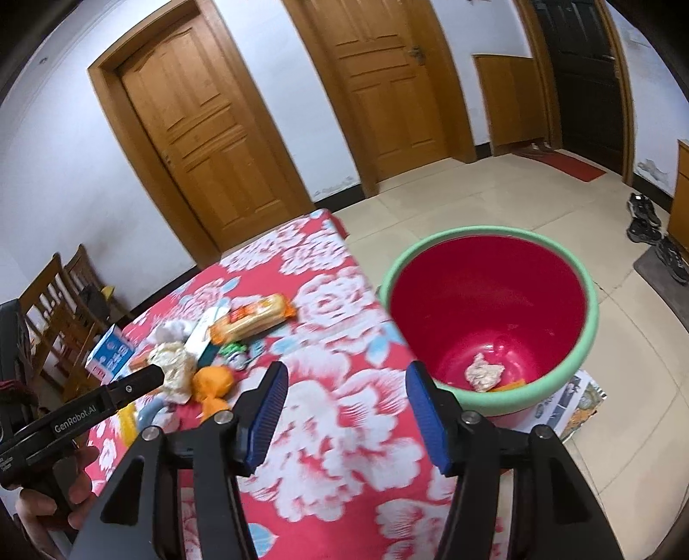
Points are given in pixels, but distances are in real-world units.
The distance of the point at (341, 524) from the point at (186, 335) is about 29 cm.
The camera's distance to the point at (360, 117) comes out to 157 cm.
The point at (465, 450) is at a depth of 6 cm.
Measured from the camera, the point at (341, 524) is 12 cm away.
Of the pair the point at (191, 262) and the point at (186, 335), the one farther out is the point at (191, 262).
From the viewpoint of this photo, the point at (191, 333) is 30 cm away.
Measured from the camera, the point at (528, 286) is 31 cm away.
